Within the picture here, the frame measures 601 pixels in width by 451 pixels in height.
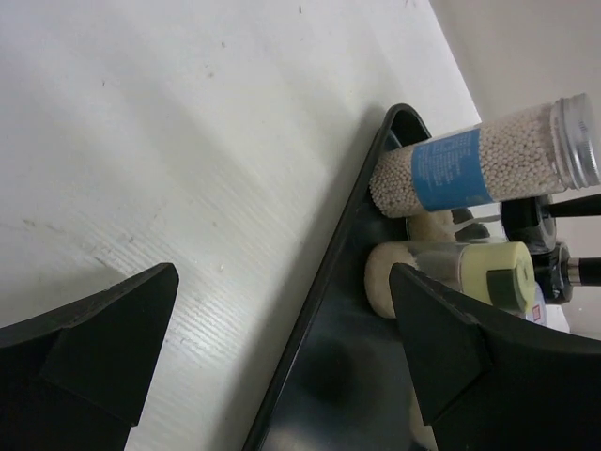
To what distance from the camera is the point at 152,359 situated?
12.9 centimetres

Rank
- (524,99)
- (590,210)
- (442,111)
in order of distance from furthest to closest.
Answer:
(524,99) → (442,111) → (590,210)

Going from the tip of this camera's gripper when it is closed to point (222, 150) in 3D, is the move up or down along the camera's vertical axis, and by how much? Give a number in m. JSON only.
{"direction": "up", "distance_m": 0.062}

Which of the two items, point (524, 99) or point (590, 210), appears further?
point (524, 99)

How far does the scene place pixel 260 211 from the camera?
0.23 metres

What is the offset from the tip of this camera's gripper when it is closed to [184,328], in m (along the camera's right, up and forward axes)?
(-0.050, -0.032, 0.033)

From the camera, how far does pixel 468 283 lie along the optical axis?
235 millimetres

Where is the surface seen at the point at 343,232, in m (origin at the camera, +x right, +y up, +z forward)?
(0.033, -0.001, 0.245)

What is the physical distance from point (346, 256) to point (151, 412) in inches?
6.55

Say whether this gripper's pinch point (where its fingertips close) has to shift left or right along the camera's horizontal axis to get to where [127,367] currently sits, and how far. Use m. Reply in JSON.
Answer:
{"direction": "left", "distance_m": 0.046}

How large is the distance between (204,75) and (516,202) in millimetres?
240

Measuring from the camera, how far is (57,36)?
0.515 feet

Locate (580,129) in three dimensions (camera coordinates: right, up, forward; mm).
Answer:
(166, 59, 209)

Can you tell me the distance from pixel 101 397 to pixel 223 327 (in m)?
0.10

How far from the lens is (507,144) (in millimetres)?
233

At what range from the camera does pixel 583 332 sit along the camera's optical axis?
845mm

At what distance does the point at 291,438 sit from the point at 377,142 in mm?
217

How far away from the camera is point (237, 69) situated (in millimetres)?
224

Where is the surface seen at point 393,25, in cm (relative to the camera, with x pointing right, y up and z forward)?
(10.5, 21.4, 37.8)

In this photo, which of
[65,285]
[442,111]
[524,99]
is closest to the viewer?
[65,285]

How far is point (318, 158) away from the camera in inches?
10.58

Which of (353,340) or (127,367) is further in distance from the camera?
(353,340)

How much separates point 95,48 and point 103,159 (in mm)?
52

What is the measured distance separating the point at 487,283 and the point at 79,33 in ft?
0.84

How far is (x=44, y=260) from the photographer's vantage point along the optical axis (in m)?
0.14

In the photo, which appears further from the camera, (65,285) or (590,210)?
(590,210)

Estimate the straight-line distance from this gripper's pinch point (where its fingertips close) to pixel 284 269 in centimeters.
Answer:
8.4
